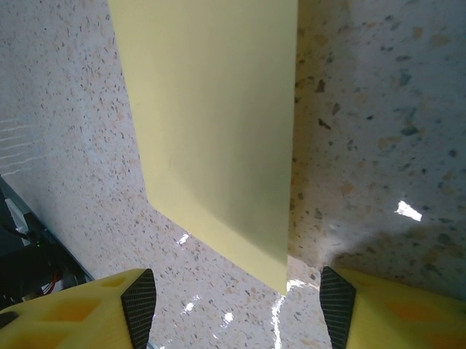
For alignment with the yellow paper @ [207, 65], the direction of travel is left.
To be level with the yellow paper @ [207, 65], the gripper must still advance 3.8 cm.
